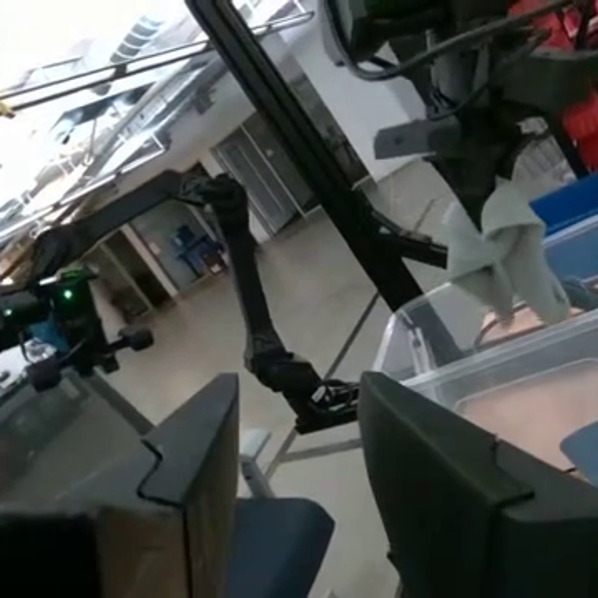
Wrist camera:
Input: Given the gripper's current pointing direction, how far ahead of the fingertips is the cloth seen at (x=499, y=268)? A rough figure will do.
Output: 34 centimetres
Input: Tell me which way, left or right, the TCP should go for the cloth seen at (x=499, y=268).
Output: Right
